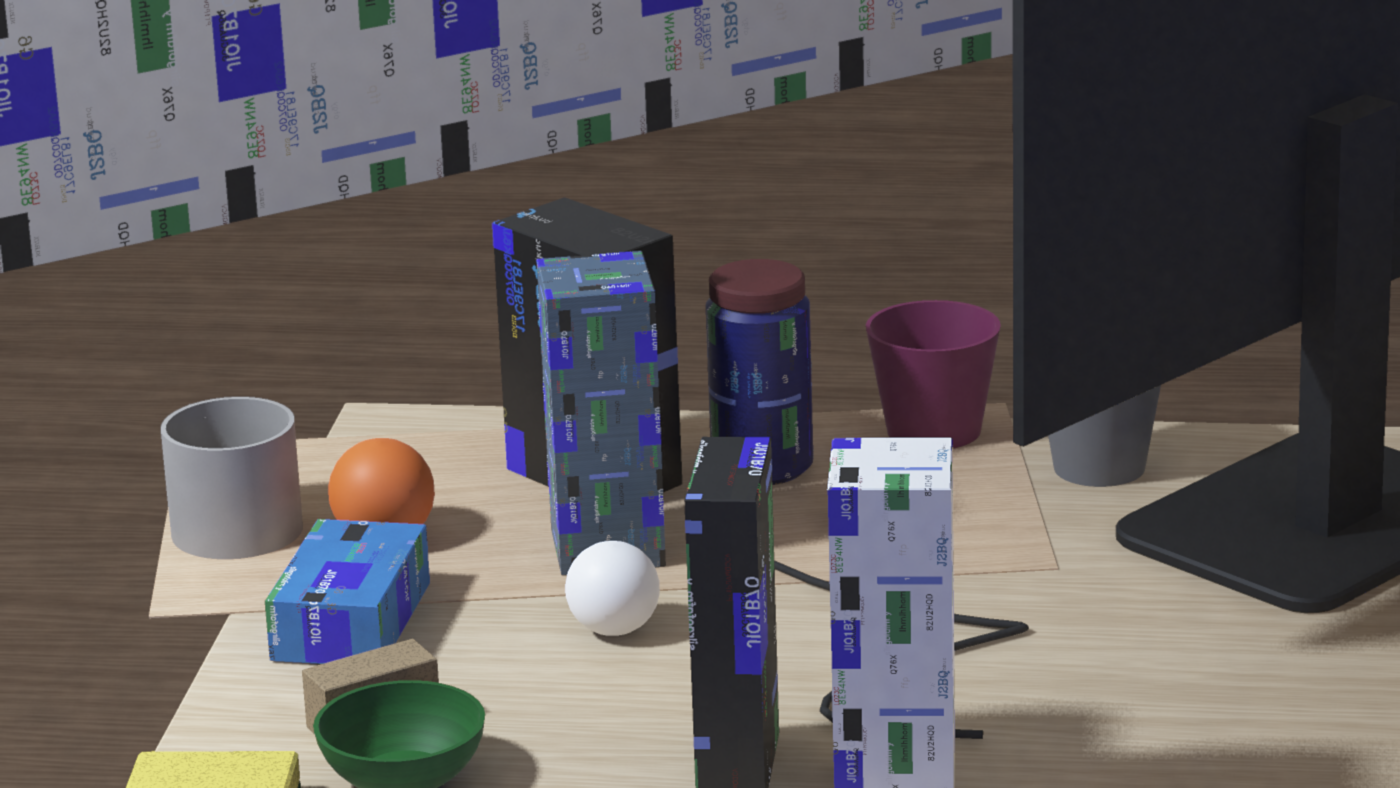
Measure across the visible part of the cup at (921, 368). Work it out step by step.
Actual size: about 7.8 cm
Endpoints: (872, 360), (989, 381)
Size in pixels = sqrt((989 - 872)^2 + (381 - 360)^2) = 119 px
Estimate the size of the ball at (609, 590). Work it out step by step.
Actual size: about 5.6 cm
Endpoints: (579, 621), (645, 555)
Size in pixels = sqrt((645 - 579)^2 + (621 - 555)^2) = 93 px
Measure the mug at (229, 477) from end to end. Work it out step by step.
Actual size: about 8.3 cm
Endpoints: (166, 483), (298, 472)
Size in pixels = sqrt((298 - 166)^2 + (483 - 472)^2) = 132 px
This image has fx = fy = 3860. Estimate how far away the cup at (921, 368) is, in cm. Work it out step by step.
Depth = focal length * actual size / size in pixels = 3860 * 7.8 / 119 = 253.0 cm
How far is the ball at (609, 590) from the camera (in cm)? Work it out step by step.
Depth = focal length * actual size / size in pixels = 3860 * 5.6 / 93 = 232.4 cm
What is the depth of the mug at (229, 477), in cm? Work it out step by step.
Depth = focal length * actual size / size in pixels = 3860 * 8.3 / 132 = 242.7 cm
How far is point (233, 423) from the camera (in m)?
2.492
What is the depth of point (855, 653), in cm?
206.2
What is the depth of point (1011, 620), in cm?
232.8
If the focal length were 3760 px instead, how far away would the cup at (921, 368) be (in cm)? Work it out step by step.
Depth = focal length * actual size / size in pixels = 3760 * 7.8 / 119 = 246.5 cm
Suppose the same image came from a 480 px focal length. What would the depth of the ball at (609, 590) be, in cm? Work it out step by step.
Depth = focal length * actual size / size in pixels = 480 * 5.6 / 93 = 28.9 cm
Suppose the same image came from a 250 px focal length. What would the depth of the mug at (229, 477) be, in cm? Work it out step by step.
Depth = focal length * actual size / size in pixels = 250 * 8.3 / 132 = 15.7 cm
